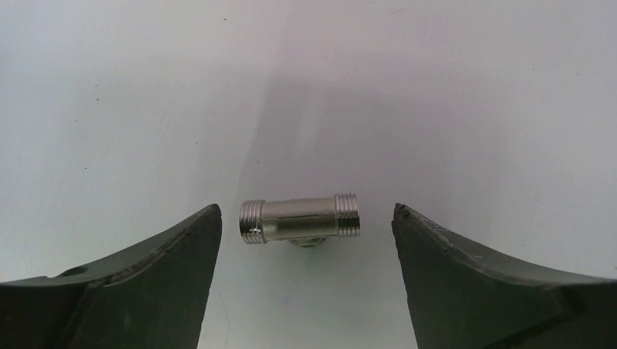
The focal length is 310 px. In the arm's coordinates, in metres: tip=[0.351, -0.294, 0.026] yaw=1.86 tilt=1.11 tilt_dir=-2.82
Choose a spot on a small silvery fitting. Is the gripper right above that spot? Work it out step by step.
Small silvery fitting: at (303, 221)
Going straight down, the gripper lands at: (306, 212)
Gap right in the image ≈ 0.000 m
Gap up in the image ≈ -0.005 m
Image right, in the arm's axes = (cos(yaw), sin(yaw)) = (cos(1.86), sin(1.86)) = (-0.285, 0.958)
Image up, in the arm's axes = (-sin(yaw), cos(yaw)) = (-0.958, -0.285)
Move = gap right · image right + gap up · image up = 0.000 · (-0.285, 0.958) + (-0.005) · (-0.958, -0.285) = (0.005, 0.001) m
New position = tip + move = (0.351, -0.294) + (0.005, 0.001) = (0.356, -0.293) m
Length of the move = √(0.005² + 0.001²) = 0.005 m
Lined up (within 0.02 m)? 0.005 < 0.02, so yes
